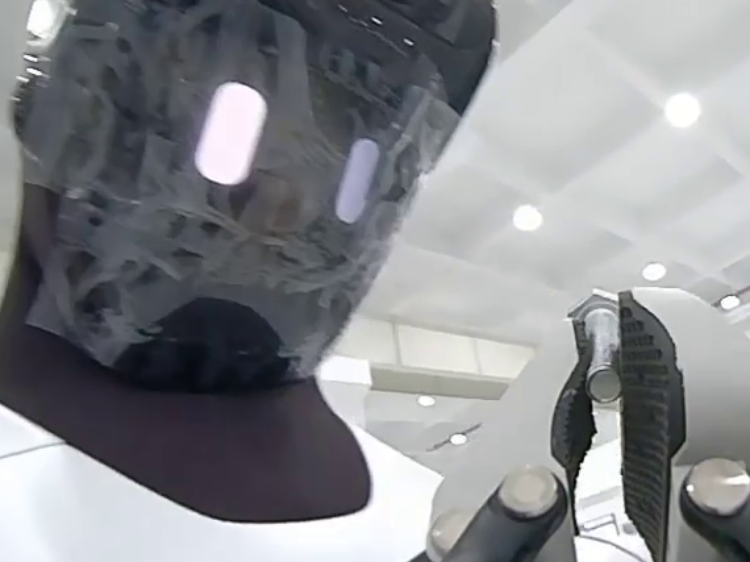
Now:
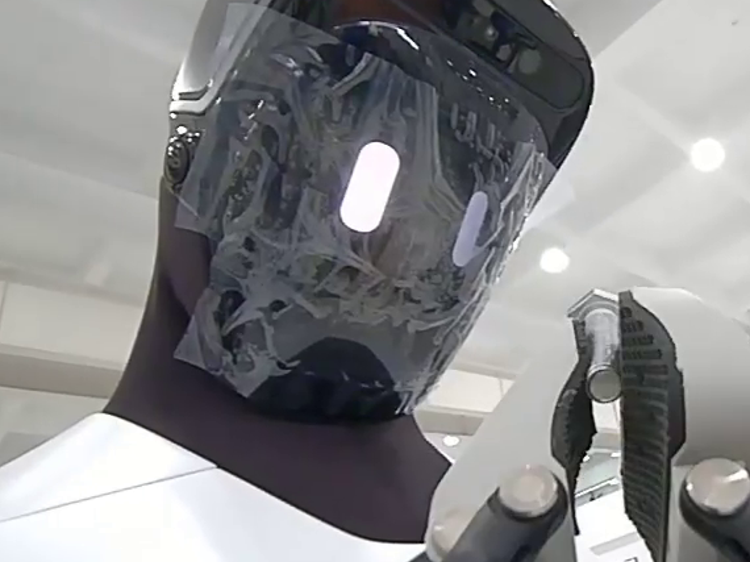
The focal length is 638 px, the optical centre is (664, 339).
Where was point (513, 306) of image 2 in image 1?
[488, 265]
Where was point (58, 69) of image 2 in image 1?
out of view
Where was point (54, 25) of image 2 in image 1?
out of view
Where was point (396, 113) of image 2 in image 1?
[254, 51]
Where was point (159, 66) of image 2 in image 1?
hidden
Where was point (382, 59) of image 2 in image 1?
out of view
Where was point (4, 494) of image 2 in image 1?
out of view
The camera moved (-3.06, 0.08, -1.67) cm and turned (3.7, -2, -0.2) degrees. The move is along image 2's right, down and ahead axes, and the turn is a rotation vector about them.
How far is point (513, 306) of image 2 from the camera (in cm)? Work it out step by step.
Match in image 1: (488, 265)
Lens distortion: small
Corrected for the turn = (488, 265) rotated by (-3.7, 2, 0.2) degrees = (513, 306)
Disparity in x = 513 − 513 = 0 px, too small to triangulate
Depth by eye ≈ 531.7 cm
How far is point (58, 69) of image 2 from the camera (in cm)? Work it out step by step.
Match in image 1: out of view, so can't triangulate
Depth by eye ≈ 291.3 cm
